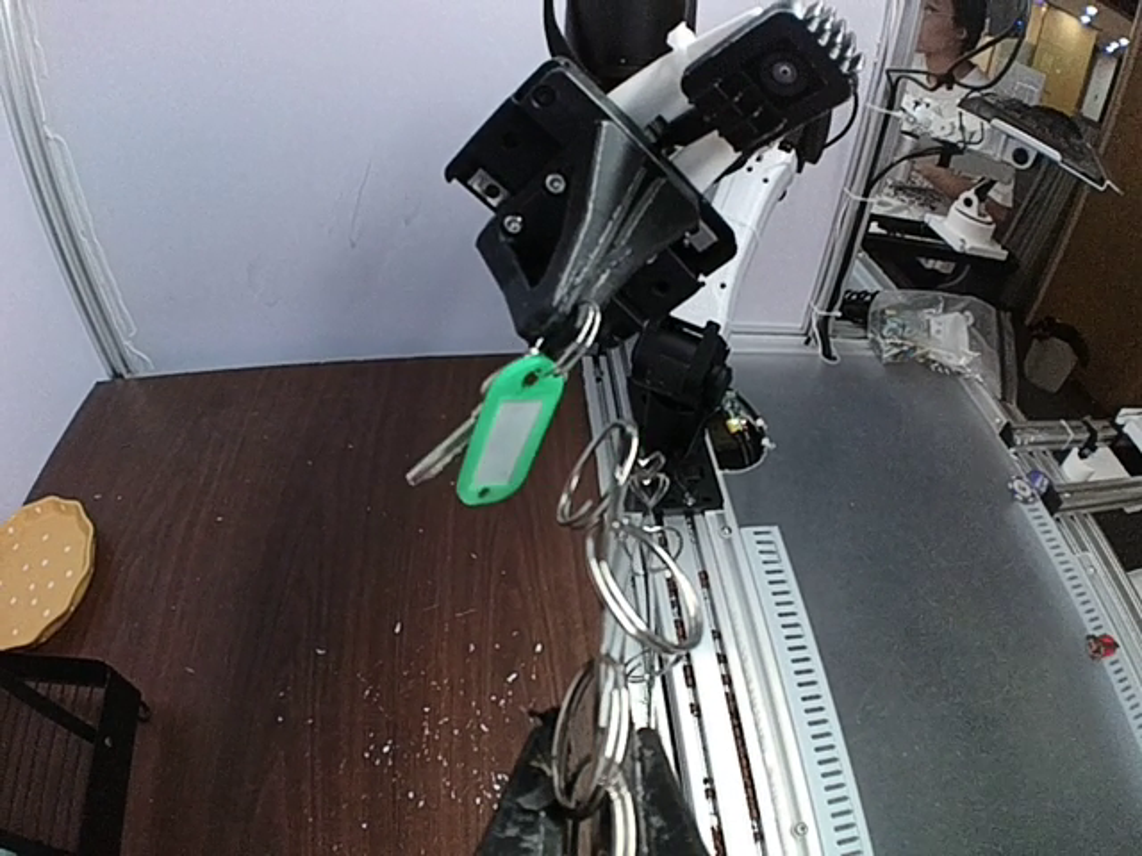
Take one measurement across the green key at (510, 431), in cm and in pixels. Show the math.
Real size ≈ 1.8 cm
Endpoints: (478, 418), (539, 444)
Size in the image = √((539 - 478)² + (444 - 418)²) = 66 px
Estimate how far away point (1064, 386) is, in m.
2.059
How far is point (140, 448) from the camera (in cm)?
57.6
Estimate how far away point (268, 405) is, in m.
0.638
